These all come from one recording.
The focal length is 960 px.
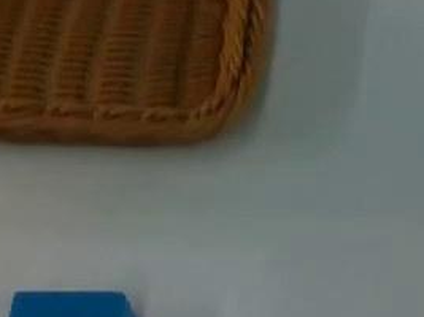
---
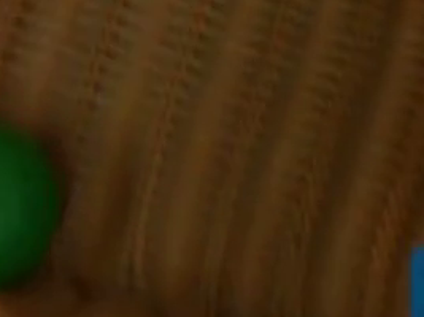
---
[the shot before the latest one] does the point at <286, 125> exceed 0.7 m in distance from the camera no
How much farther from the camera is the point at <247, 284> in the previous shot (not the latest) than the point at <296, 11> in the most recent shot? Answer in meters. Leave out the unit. 0.179
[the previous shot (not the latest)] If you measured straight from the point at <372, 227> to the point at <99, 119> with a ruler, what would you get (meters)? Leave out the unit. 0.143
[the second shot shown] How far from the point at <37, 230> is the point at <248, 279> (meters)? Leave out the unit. 0.059
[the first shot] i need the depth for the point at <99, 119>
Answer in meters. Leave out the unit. 0.459
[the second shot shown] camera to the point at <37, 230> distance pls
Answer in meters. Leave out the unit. 0.247
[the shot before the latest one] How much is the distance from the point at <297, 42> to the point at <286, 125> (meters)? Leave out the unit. 0.058
